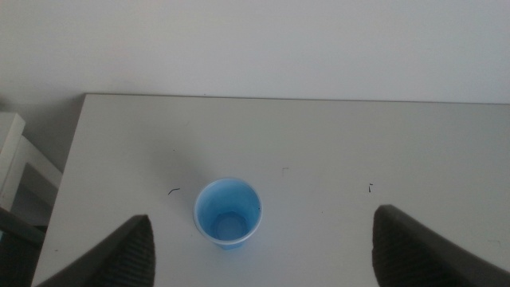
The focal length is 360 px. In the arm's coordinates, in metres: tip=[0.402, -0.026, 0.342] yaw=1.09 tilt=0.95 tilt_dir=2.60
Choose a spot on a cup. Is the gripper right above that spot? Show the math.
Cup: pixel (229, 210)
Spot straight below the gripper: below the image
Error right in the image ≈ -0.020 m
Error up in the image ≈ 0.136 m
Image right, in the arm's axes = (cos(yaw), sin(yaw)) = (cos(1.09), sin(1.09)) = (0.462, 0.887)
Image up, in the arm's axes = (-sin(yaw), cos(yaw)) = (-0.887, 0.462)
Move = error right · image right + error up · image up = -0.020 · (0.462, 0.887) + 0.136 · (-0.887, 0.462) = (-0.130, 0.045) m
Target = tip + move = (0.402, -0.026) + (-0.130, 0.045) = (0.272, 0.019) m
Distance to move = √((-0.130)² + 0.045²) = 0.138 m
Lined up (within 0.02 m)? 0.138 ≥ 0.02, so no
